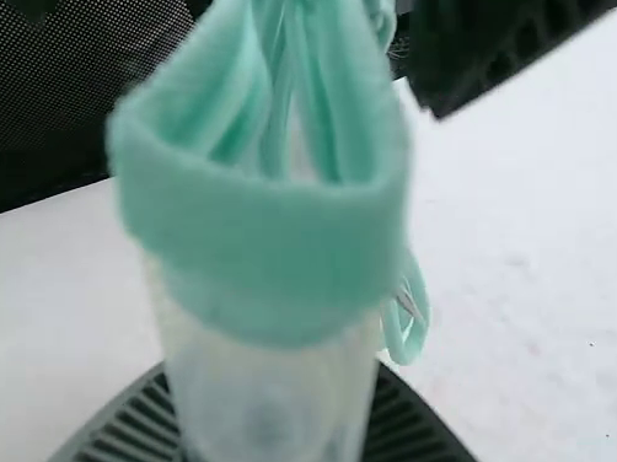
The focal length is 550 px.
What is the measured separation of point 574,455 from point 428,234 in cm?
14.1

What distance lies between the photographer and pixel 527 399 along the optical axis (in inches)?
9.85

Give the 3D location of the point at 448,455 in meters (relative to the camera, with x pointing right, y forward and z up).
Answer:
(0.029, 0.118, -0.047)

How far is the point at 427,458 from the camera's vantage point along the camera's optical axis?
11.8 centimetres

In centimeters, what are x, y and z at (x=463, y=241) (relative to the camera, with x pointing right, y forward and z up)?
(8.9, 32.5, -0.6)

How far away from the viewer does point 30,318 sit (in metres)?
0.336

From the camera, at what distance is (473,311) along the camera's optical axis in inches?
11.36

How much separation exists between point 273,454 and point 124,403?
0.037 meters

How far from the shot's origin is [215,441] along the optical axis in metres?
0.123

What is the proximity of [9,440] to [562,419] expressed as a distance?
0.261 m

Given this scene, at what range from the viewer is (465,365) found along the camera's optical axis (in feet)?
0.873

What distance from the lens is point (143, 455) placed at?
0.115m

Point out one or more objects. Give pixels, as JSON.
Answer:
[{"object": "pouch", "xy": [257, 241]}]

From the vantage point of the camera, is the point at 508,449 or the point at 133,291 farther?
the point at 133,291

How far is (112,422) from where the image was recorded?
0.401 ft

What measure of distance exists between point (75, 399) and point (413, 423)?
0.219 m
